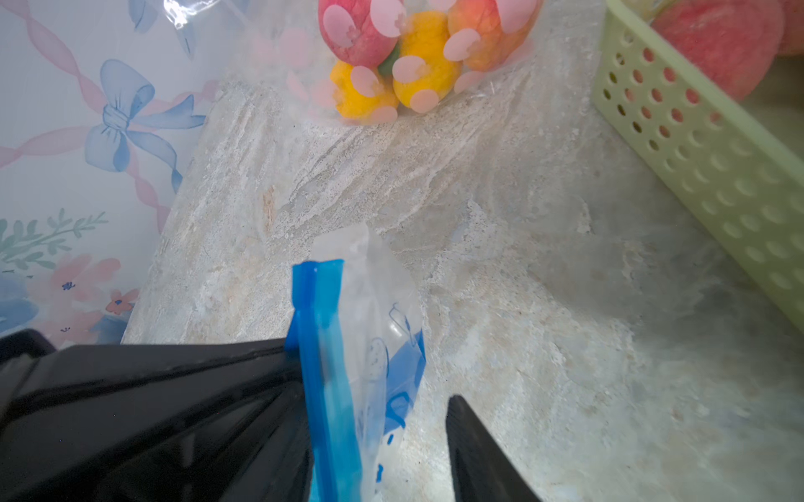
### In the wrist camera image, what side-to-side and up-down translation aligns the tool tip with the perforated green basket at pixel (x=679, y=100)?
Right: 5.8 inches / up: 3.5 inches

### Report the distance the perforated green basket at pixel (x=679, y=100) lies ahead of the fingertips along the gripper's heading.
3.8 inches

